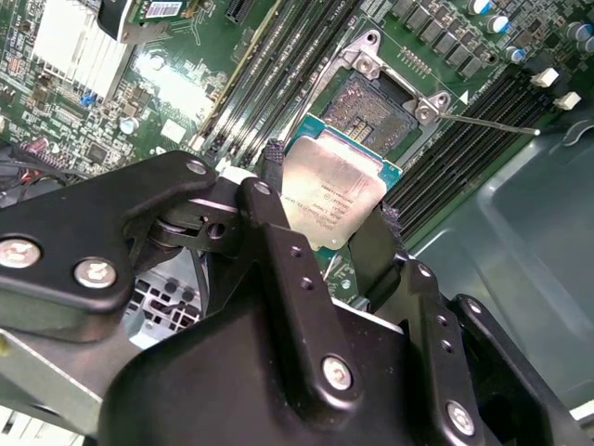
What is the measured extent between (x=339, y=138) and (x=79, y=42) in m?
0.165

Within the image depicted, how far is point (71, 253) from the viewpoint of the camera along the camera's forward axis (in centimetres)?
6.2

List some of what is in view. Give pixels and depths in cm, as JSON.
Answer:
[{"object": "dark open socket", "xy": [376, 104], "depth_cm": 22.0}, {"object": "cpu", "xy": [334, 197], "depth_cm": 14.7}]

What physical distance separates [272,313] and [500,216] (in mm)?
198

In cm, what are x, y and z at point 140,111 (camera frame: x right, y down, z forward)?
(-9.7, -6.9, 23.0)

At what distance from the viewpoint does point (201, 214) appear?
4.00 inches

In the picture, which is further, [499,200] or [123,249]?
[499,200]

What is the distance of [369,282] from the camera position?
5.31 inches

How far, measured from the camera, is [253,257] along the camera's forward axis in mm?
89

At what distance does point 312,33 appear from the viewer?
0.201 meters

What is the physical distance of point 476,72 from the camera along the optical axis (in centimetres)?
20.9

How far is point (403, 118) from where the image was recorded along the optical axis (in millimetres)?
223

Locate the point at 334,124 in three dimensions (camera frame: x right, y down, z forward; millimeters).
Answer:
(24, -60, 227)

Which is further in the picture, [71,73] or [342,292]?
[342,292]

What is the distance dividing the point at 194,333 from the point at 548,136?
0.804ft

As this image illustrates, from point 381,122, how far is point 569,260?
122 mm

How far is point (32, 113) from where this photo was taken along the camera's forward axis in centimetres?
23.5

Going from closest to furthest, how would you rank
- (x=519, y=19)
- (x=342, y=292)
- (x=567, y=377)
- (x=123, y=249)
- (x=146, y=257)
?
(x=123, y=249) < (x=146, y=257) < (x=567, y=377) < (x=519, y=19) < (x=342, y=292)
